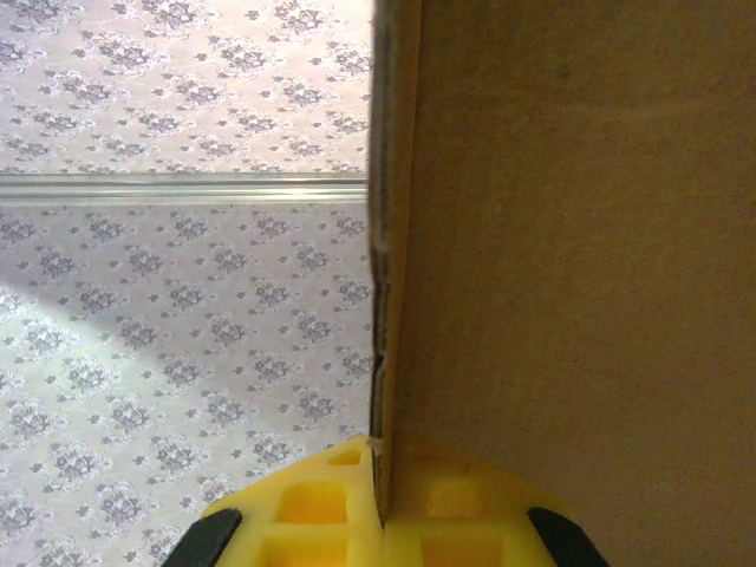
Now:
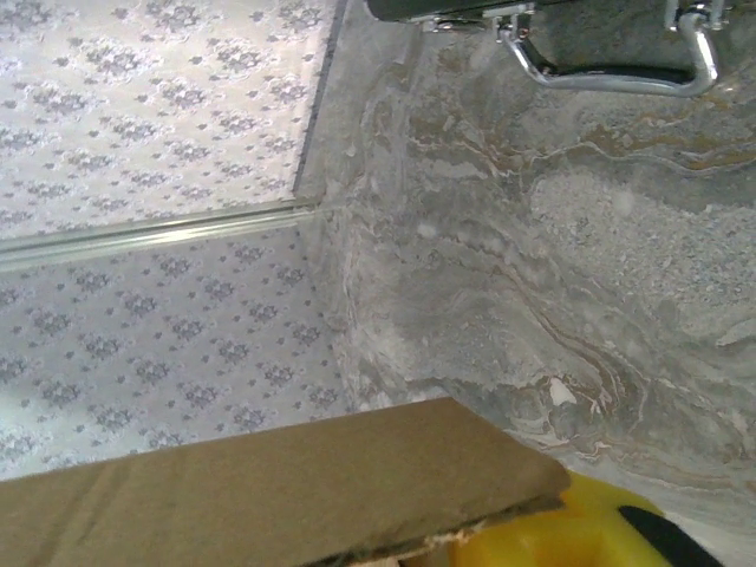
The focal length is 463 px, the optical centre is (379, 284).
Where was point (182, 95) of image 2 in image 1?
[296, 14]
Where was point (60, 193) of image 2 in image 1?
[169, 127]
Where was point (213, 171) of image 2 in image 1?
[324, 123]
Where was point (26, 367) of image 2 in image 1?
[113, 302]
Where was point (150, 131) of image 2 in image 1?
[260, 61]
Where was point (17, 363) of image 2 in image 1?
[106, 296]
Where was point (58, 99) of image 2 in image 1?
[166, 7]
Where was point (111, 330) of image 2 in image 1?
[197, 280]
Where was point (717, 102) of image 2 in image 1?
out of view
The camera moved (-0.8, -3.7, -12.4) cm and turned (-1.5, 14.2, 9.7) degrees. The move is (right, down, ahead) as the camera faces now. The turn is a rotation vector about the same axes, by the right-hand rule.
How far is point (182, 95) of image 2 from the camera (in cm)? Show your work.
Same point in image 1: (296, 14)
Lens distortion: small
With the camera's turn undone = (296, 14) rotated by (1.5, -14.2, -9.7) degrees = (115, 1)
Disparity in y = 1 - 95 = -94 px
Pixels from centre = 1 - 284 = -283 px
Depth = (focal length * move down - pixels from centre * move ahead) / disparity = (463 * (-3.7) - (-283) * (-12.4)) / (-94) = (-1713.1 - 3509.2) / (-94) = -5222.3 / (-94) = 55.6 cm
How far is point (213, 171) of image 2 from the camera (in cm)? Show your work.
Same point in image 1: (324, 123)
Lens distortion: small
With the camera's turn undone = (324, 123) rotated by (1.5, -14.2, -9.7) degrees = (170, 120)
Disparity in y = 120 - 171 = -51 px
Pixels from centre = 120 - 284 = -164 px
Depth = (focal length * move down - pixels from centre * move ahead) / disparity = (463 * (-3.7) - (-164) * (-12.4)) / (-51) = (-1713.1 - 2033.6) / (-51) = -3746.7 / (-51) = 73.5 cm
